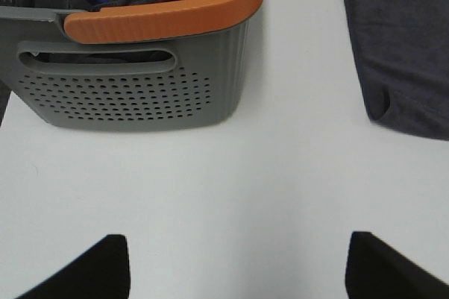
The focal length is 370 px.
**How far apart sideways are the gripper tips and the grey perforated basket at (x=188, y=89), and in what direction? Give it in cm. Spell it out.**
four centimetres to the left

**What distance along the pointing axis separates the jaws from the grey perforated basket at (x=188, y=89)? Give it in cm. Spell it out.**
twenty-five centimetres

